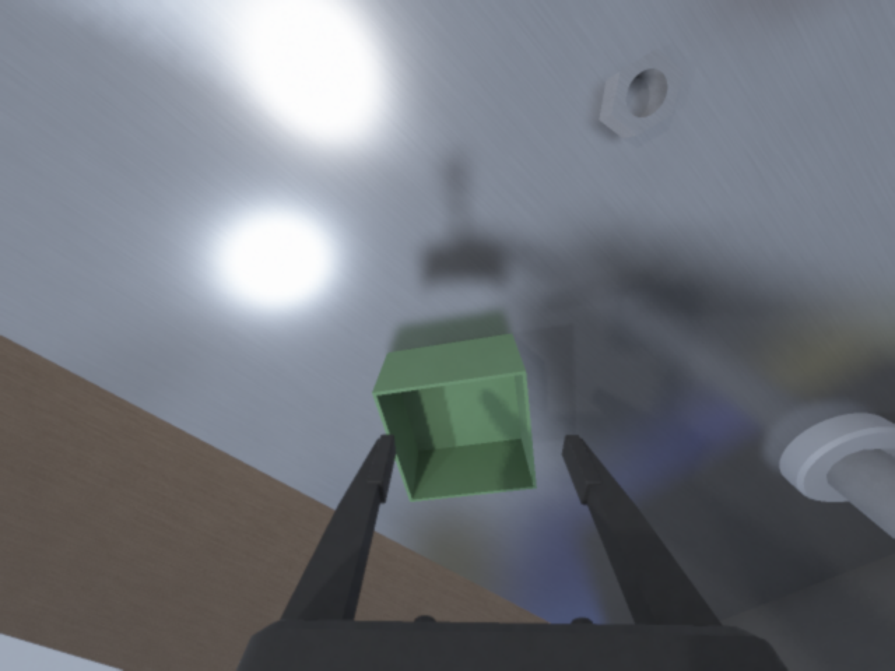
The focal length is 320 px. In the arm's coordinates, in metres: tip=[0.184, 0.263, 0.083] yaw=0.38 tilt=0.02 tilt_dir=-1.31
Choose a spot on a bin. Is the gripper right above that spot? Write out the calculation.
Bin: at (459, 418)
Spot straight below the gripper: (468, 329)
Error right in the picture ~ -0.007 m
Error up in the picture ~ -0.085 m
Picture right, in the arm's axes = (cos(yaw), sin(yaw)) = (cos(0.38), sin(0.38)) = (0.929, 0.371)
Picture up, in the arm's axes = (-sin(yaw), cos(yaw)) = (-0.371, 0.929)
Move = error right * picture right + error up * picture up = -0.007 * (0.929, 0.371) + (-0.085) * (-0.371, 0.929) = (0.025, -0.082) m
Goal = tip + move = (0.184, 0.263) + (0.025, -0.082) = (0.209, 0.181) m
Distance to move = sqrt(0.025**2 + (-0.082)**2) = 0.086 m
Lined up (within 0.02 m)? 0.086 >= 0.02, so no
